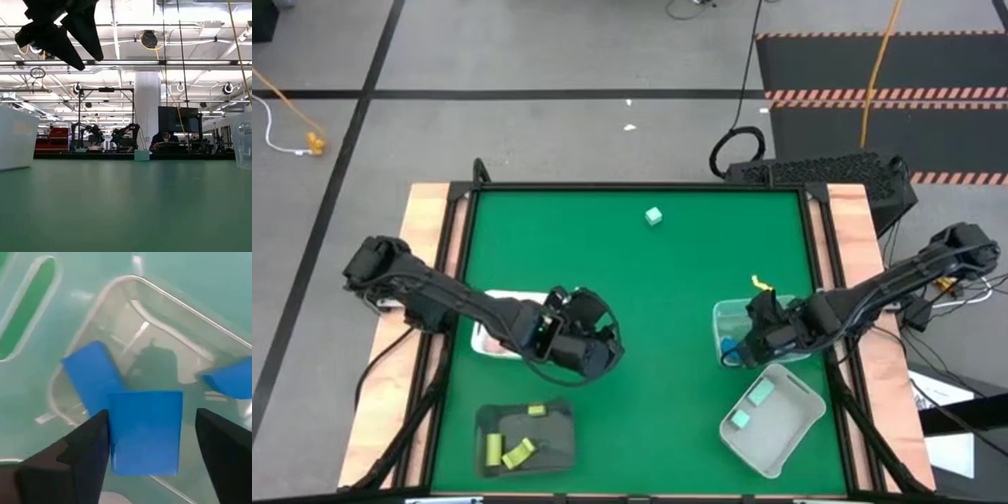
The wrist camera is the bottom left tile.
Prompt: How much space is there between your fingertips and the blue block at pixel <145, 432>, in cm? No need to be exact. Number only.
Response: 1

